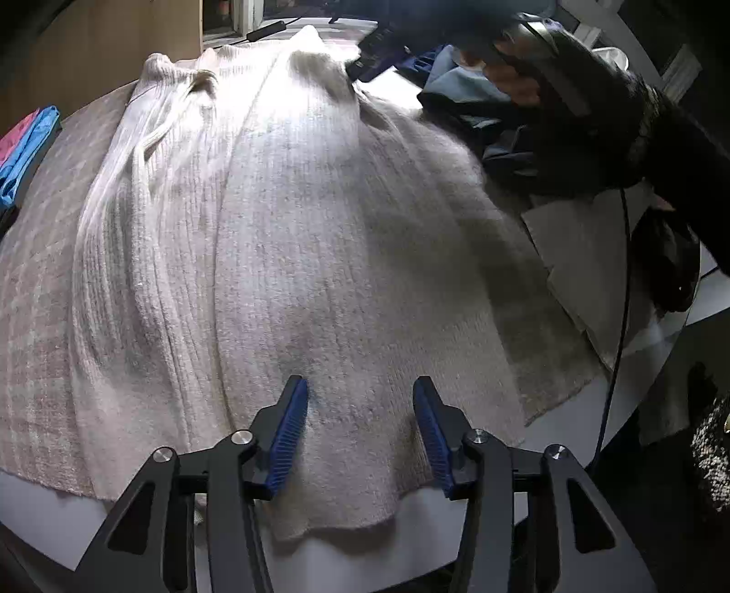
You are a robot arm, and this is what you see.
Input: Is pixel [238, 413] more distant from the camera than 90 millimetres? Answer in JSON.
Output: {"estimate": true}
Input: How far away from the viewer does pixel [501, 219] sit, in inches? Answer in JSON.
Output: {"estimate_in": 7.4}
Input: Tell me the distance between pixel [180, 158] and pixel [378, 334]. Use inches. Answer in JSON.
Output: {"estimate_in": 7.4}
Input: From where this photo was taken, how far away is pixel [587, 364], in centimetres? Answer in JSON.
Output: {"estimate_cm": 16.6}
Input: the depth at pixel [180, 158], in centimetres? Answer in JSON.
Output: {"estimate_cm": 15.3}
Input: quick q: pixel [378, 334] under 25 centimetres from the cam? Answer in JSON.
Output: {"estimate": true}
